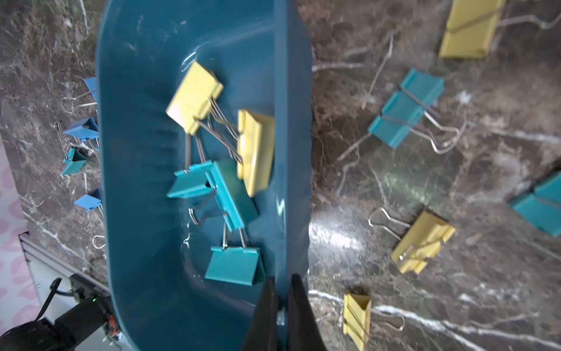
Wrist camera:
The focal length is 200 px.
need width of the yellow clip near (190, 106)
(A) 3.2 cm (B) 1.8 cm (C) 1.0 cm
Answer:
A
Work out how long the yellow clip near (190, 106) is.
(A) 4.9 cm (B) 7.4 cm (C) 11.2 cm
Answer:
A
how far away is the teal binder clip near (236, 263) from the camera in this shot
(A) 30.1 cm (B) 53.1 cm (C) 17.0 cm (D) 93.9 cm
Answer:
C
